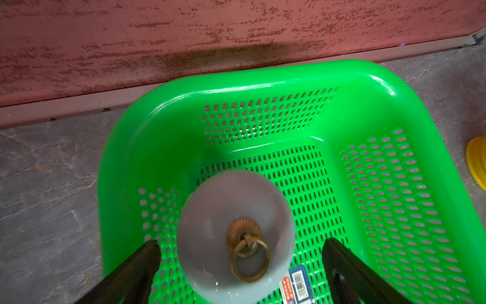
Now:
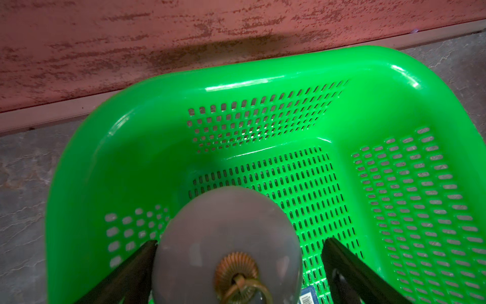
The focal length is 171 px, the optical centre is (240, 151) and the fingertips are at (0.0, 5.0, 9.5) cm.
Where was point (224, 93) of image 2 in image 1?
[235, 93]
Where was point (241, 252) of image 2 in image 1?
[247, 217]
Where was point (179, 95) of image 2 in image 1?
[199, 94]
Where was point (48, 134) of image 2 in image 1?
[72, 124]
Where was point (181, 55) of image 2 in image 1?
[192, 58]
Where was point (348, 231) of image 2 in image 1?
[336, 219]
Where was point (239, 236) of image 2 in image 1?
[246, 206]
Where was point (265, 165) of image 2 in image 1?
[265, 159]
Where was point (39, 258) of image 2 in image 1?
[64, 233]
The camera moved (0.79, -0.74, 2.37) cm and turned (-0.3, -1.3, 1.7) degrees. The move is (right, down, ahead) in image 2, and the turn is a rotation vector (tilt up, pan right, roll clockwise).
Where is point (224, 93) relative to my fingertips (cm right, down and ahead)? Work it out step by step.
In image 1: (235, 93)
Lens distortion: small
Corrected for the turn = (235, 93) rotated by (0.3, 1.3, -1.7) degrees = (237, 92)
Parallax in x = 237 − 224 = 13 px
Pixels from centre = 237 − 240 = -3 px
Depth = (focal length × move right − pixels from centre × move ahead) / parallax = (171 × 0.79 − (-3) × 2.37) / 13 = (135.09 − (-7.11)) / 13 = 142.2 / 13 = 10.9 cm
Right of the camera ≈ -1.0 cm
Down from the camera ≈ -3.5 cm
From the fingertips = (right, down, depth) − fingertips = (-1.0, -3.5, 10.9) − (0.0, 5.0, 9.5) = (-1.0, -8.5, 1.4) cm
Between the fingers? no
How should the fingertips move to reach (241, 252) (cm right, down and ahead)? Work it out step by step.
In image 1: (247, 217)
Lens distortion: small
Corrected for the turn = (247, 217) rotated by (0.3, 1.3, -1.7) degrees = (253, 216)
Parallax in y = 216 − 252 = -36 px
Pixels from centre = 216 − 151 = 65 px
Depth = (focal length × move down − pixels from centre × move ahead) / parallax = (171 × (-0.74) − 65 × 2.37) / (-36) = (-126.54 − 154.05) / (-36) = -280.59 / (-36) = 7.8 cm
Right of the camera ≈ 0.0 cm
Down from the camera ≈ 4.3 cm
From the fingertips = (right, down, depth) − fingertips = (0.0, 4.3, 7.8) − (0.0, 5.0, 9.5) = (0.0, -0.7, -1.7) cm
Between the fingers? maybe
